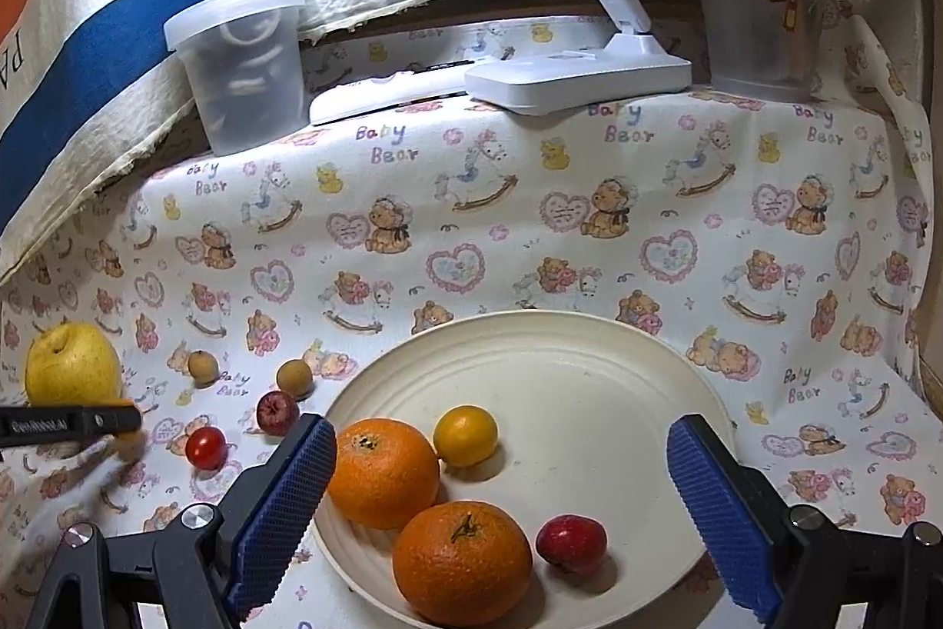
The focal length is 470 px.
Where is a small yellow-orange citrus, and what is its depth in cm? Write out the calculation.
Location: (466, 434)
Endpoints: (465, 404), (465, 468)
Span in the image = 468 - 404 = 64 px
True span ≈ 3.0 cm
Depth = focal length * true span / span in the image = 470 * 3.0 / 64 = 22.0 cm
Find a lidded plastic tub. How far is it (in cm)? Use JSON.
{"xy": [242, 67], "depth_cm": 24.7}
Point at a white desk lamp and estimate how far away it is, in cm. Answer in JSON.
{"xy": [572, 74], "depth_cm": 22.9}
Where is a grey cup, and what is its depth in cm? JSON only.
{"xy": [761, 40], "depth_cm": 23.3}
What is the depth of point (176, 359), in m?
0.320
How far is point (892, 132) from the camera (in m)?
0.227
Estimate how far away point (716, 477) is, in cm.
8.2
